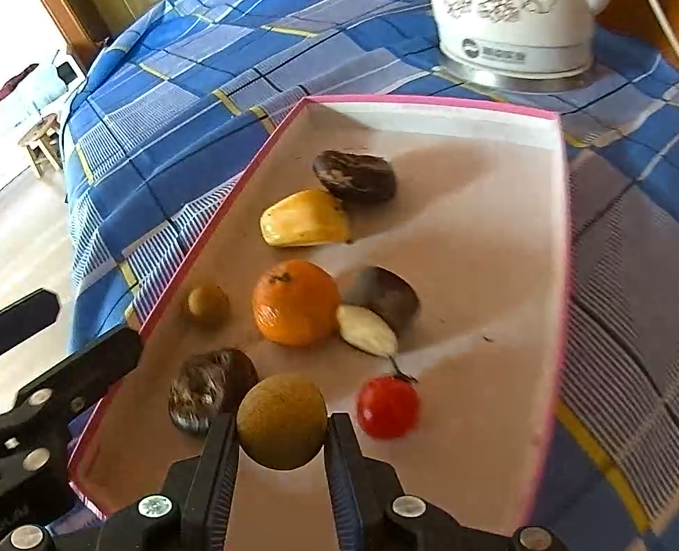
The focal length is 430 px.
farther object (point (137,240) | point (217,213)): Point (137,240).
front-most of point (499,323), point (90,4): Point (499,323).
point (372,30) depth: 415 millimeters.
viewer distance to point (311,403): 110 millimeters.
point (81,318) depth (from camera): 265 millimeters.
